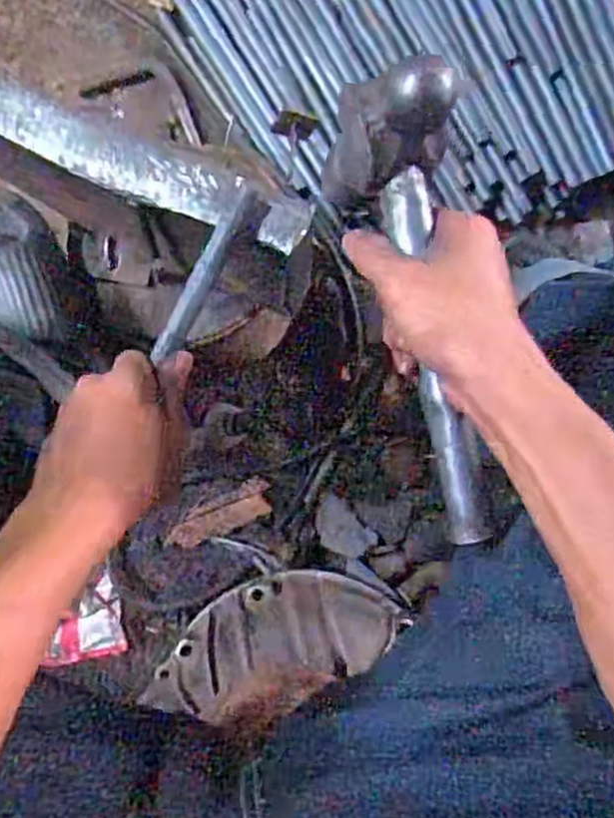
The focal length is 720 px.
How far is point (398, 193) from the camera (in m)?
0.351
